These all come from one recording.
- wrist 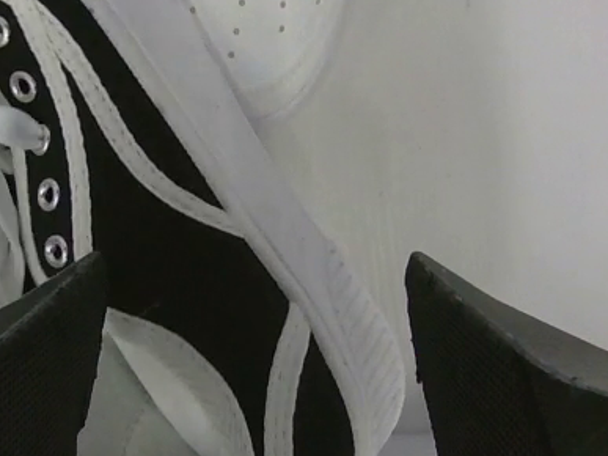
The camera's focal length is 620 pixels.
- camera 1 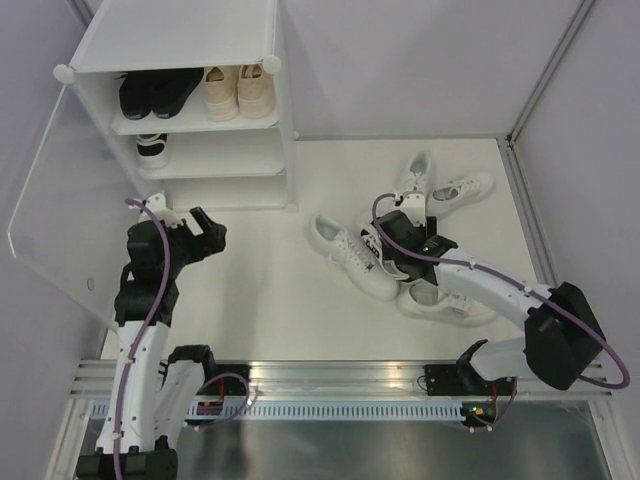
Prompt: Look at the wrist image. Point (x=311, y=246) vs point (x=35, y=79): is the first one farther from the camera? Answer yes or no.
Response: yes

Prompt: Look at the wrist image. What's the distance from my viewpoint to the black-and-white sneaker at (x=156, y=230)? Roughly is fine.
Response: approximately 15 cm

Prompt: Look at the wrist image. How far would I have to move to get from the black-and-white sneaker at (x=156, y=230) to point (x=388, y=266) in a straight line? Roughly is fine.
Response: approximately 14 cm

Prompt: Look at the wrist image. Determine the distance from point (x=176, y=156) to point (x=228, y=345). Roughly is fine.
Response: approximately 5 cm

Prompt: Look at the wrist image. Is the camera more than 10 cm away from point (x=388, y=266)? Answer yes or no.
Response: yes

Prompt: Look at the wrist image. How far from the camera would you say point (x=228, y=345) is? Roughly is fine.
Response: approximately 15 cm

